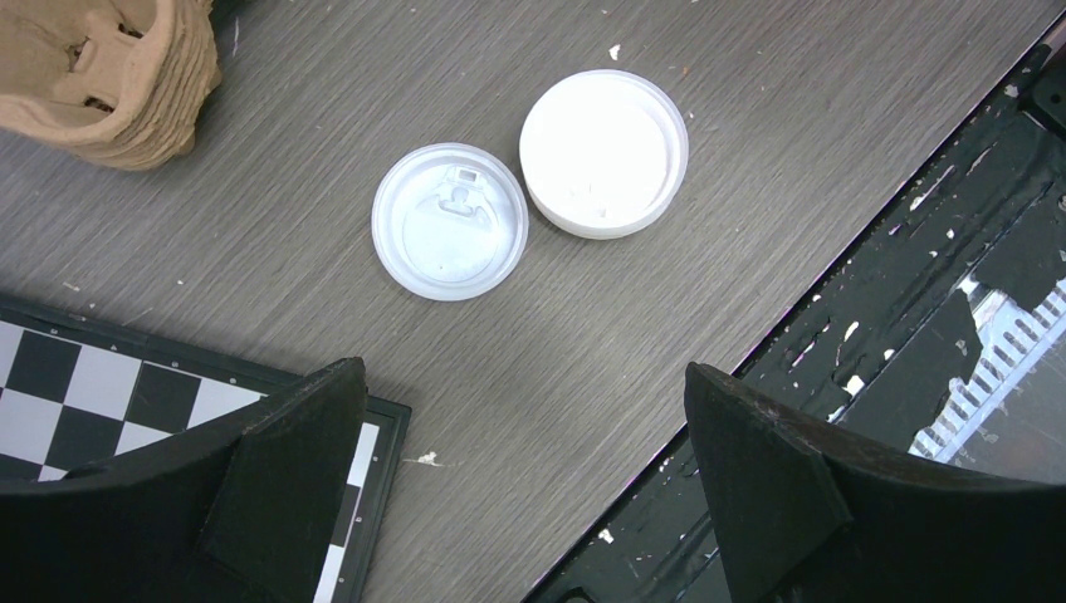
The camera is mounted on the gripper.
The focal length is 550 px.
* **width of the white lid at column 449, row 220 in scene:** 9.1 centimeters
